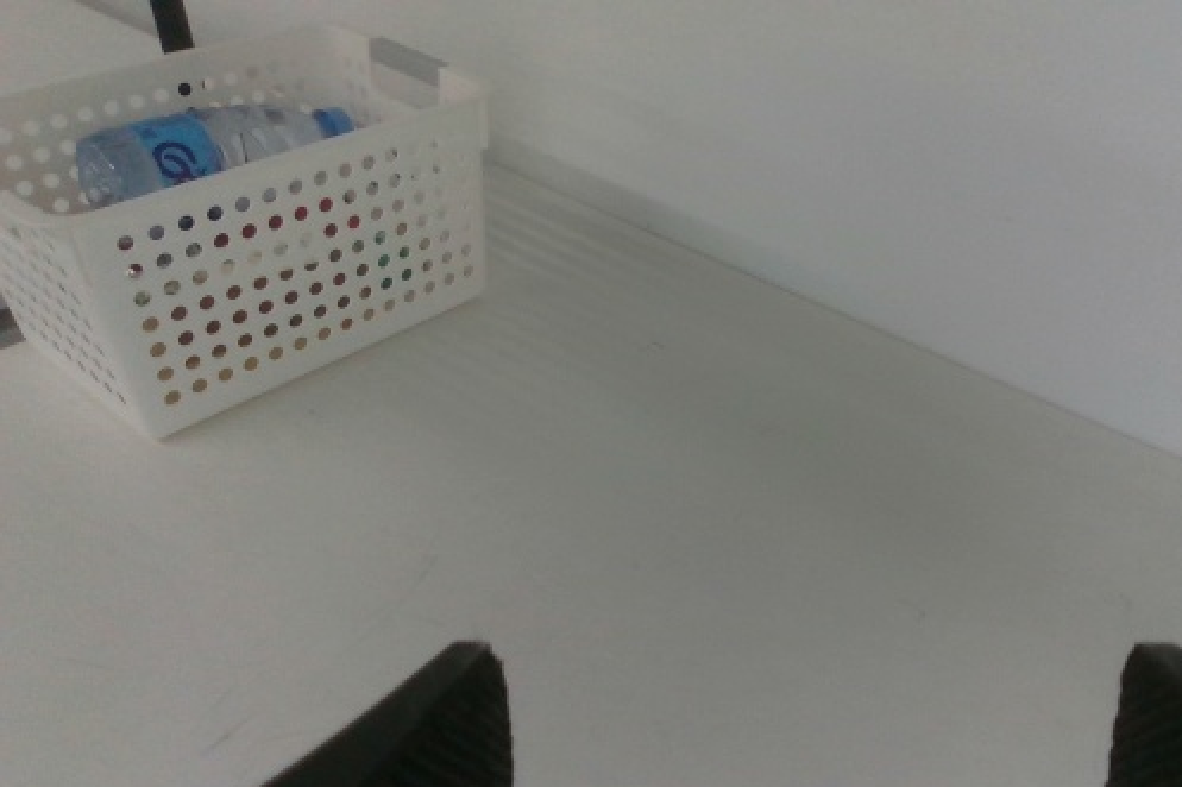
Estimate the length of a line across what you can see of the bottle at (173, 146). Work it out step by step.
Actual span ~ 14.4 cm
Edge pixels: (79, 175), (296, 110)
Span in the image = sqrt((296 - 79)**2 + (175 - 110)**2) = 227 px
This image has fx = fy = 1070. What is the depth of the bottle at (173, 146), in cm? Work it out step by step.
Distance from the camera = focal length * actual span / span in the image = 1070 * 14.4 / 227 = 67.9 cm
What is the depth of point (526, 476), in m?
0.588
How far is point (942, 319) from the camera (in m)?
0.698
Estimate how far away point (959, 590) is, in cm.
53.5
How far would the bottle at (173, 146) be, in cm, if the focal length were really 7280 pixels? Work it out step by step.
Distance from the camera = focal length * actual span / span in the image = 7280 * 14.4 / 227 = 461.8 cm
